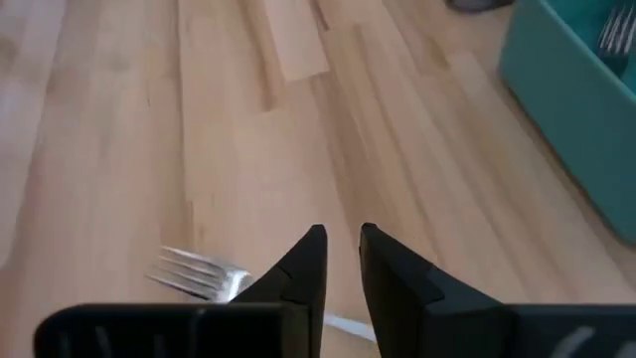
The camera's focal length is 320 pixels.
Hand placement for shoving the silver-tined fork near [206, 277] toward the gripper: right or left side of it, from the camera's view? left
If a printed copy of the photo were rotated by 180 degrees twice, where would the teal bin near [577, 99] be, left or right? right
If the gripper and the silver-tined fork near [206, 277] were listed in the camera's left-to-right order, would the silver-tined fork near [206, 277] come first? yes
